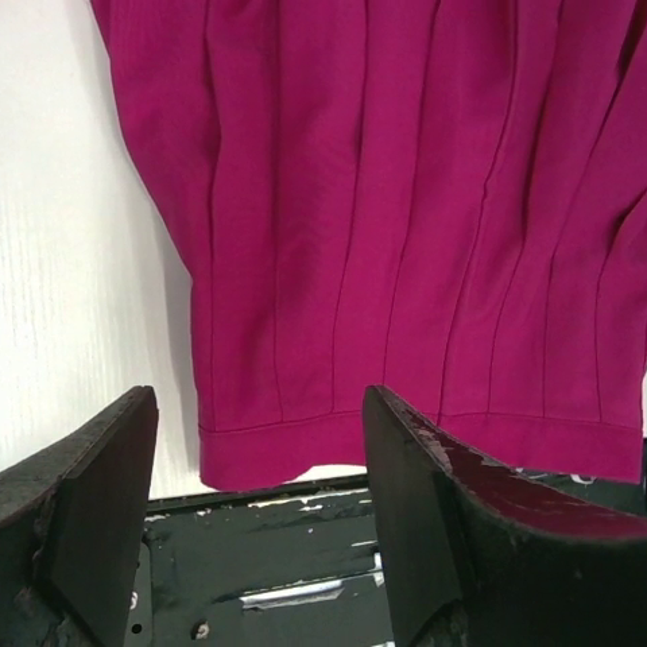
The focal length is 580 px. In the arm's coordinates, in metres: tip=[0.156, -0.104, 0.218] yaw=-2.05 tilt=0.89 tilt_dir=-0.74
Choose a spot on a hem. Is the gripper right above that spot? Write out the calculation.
Hem: at (260, 458)
Where the gripper would land: (156, 345)
Offset right in the picture: about 0.057 m
Offset up in the picture: about -0.066 m
Picture right, in the arm's axes = (cos(yaw), sin(yaw)) = (cos(-2.05), sin(-2.05)) = (-0.461, -0.887)
Picture up, in the arm's axes = (-sin(yaw), cos(yaw)) = (0.887, -0.461)
Move = offset right * picture right + offset up * picture up = 0.057 * (-0.461, -0.887) + (-0.066) * (0.887, -0.461) = (-0.085, -0.020) m
New position = tip + move = (0.156, -0.104) + (-0.085, -0.020) = (0.071, -0.124) m
Length of the move = sqrt((-0.085)^2 + (-0.020)^2) = 0.087 m
Lined up (within 0.02 m)? 0.087 >= 0.02, so no
